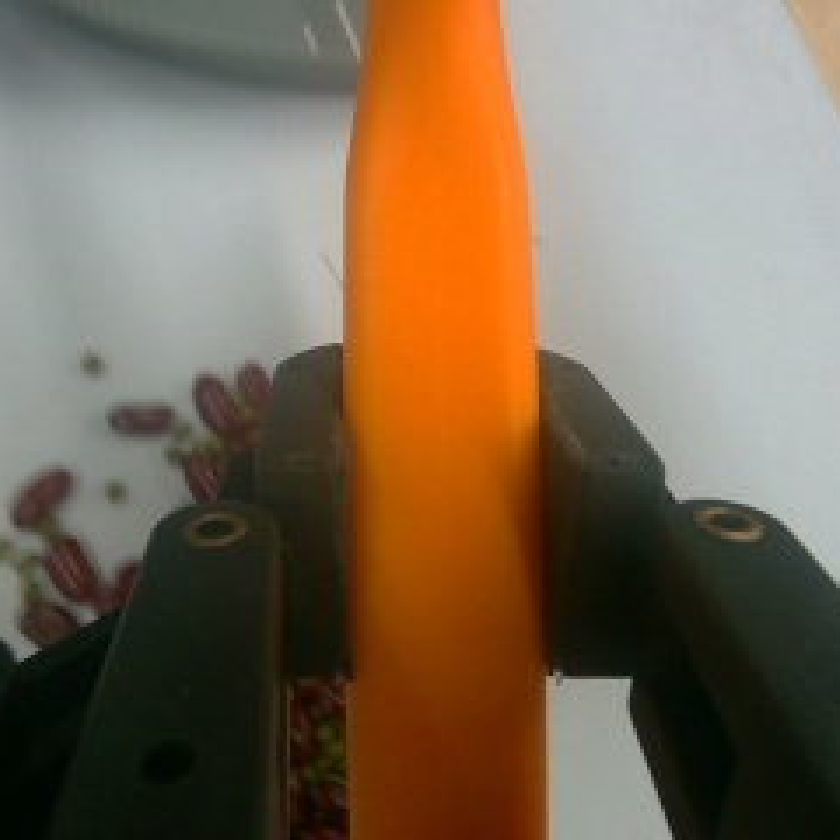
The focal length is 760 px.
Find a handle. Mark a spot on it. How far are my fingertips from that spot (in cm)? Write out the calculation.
Where the fingertips would meet: at (429, 464), depth: about 11.2 cm
Handle: at (442, 351), depth: about 7.1 cm
Forward = object depth - fingertip depth = 7.1 - 11.2 = -4.1 cm
Right of the fingertips: about -0.2 cm
Down from the fingertips: about -1.3 cm
Straight-line distance = sqrt(forward^2 + right^2 + down^2) = sqrt((-4.1)^2 + (-0.2)^2 + (-1.3)^2) = 4.3 cm
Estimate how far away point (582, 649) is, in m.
0.073
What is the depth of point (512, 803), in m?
0.071
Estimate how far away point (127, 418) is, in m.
0.187
